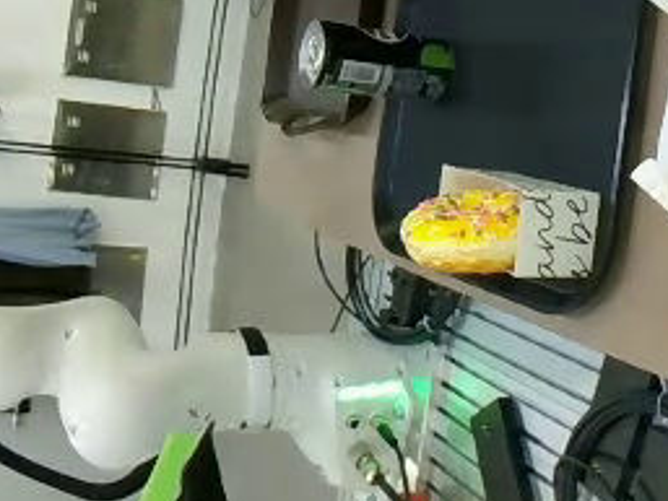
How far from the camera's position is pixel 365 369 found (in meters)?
1.064

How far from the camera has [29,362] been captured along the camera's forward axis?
90.8 cm

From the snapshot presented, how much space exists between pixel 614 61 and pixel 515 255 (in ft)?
0.431

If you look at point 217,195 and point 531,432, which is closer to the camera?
point 531,432

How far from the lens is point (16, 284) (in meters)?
4.386

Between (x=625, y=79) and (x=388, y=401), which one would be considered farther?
(x=388, y=401)

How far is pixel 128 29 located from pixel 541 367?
3.868m

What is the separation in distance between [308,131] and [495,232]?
50.0 cm

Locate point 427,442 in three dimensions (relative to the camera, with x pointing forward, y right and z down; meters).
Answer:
(1.032, 0.101, 0.215)

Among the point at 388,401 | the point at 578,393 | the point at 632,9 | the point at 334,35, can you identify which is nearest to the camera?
the point at 632,9

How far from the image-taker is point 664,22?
49.3 centimetres

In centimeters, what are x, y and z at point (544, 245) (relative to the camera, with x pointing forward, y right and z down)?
(53.3, 12.1, -0.2)

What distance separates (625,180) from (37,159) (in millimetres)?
4134

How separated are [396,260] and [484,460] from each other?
247 millimetres

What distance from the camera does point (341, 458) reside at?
41.64 inches

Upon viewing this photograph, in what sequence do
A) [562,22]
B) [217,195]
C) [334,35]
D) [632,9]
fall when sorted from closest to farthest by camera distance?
1. [632,9]
2. [562,22]
3. [334,35]
4. [217,195]

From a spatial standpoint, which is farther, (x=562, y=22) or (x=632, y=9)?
(x=562, y=22)

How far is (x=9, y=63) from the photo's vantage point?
4.213 metres

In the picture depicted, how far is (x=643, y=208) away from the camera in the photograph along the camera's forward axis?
1.657 ft

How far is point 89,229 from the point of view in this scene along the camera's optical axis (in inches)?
174.02

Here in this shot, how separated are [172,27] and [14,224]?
120.7 centimetres

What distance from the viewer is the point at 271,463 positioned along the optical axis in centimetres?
270.2

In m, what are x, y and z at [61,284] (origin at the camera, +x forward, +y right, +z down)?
(4.454, -1.329, 0.174)
